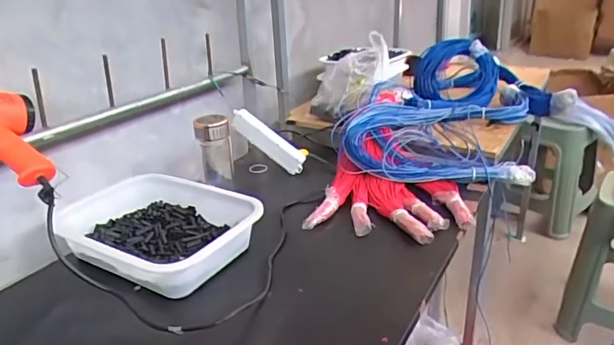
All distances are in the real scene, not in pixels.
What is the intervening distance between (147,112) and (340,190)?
0.431 meters

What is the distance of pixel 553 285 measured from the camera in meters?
1.907

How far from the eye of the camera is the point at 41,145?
0.789 metres

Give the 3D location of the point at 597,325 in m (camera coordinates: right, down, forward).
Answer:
(0.845, 0.443, 1.388)

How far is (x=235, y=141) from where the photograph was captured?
1.243 m

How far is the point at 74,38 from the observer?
874 millimetres

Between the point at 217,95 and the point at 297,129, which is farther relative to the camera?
the point at 297,129

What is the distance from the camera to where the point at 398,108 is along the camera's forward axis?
49.72 inches

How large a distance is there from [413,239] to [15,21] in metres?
0.758

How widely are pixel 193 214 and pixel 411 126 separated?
2.022 ft

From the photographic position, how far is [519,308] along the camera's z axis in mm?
1544

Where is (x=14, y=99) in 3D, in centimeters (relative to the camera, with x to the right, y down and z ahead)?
(-45.0, -11.2, 73.4)

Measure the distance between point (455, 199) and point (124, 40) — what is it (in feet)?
2.325

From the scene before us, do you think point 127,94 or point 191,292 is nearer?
point 191,292

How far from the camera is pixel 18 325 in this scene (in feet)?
2.256

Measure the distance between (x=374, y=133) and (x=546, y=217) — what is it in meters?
1.288

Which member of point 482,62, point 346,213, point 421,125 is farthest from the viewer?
point 482,62

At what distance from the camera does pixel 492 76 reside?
4.638 ft

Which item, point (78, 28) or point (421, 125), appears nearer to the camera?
point (78, 28)

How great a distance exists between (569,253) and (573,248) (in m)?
0.026

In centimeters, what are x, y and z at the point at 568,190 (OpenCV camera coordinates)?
(108.1, 7.4, 197.2)

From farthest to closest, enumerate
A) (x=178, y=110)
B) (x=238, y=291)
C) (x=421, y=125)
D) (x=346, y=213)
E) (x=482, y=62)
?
(x=482, y=62) > (x=421, y=125) > (x=178, y=110) > (x=346, y=213) > (x=238, y=291)

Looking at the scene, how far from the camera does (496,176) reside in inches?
40.51
